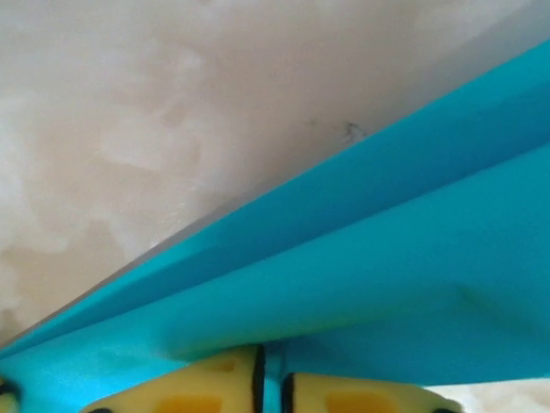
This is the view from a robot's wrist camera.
How far does the spot at pixel column 101, row 295 lie from the point of view of this shot? -> about 94 mm
quick q: the spot at pixel column 114, row 378 under 200 mm from the cam? Write 1 for yes and 0 for no. -> 1
What's the depth to the spot at pixel column 244, row 366? -> about 78 mm
If you measured straight from the spot at pixel column 244, row 366 to the spot at pixel column 201, row 219 with a ruler, what would you get? -> about 30 mm
How far does the spot at pixel column 201, row 219 lie from the point of view of this shot? -> about 86 mm
What is the distance between the camera and the spot at pixel column 316, row 175? -> about 77 mm
Work out how far the spot at pixel column 486, row 318 is from the camera's viewpoint. -> about 73 mm
Any idea how far the spot at pixel column 482, row 381 is from the spot at pixel column 101, row 295? -> about 83 mm
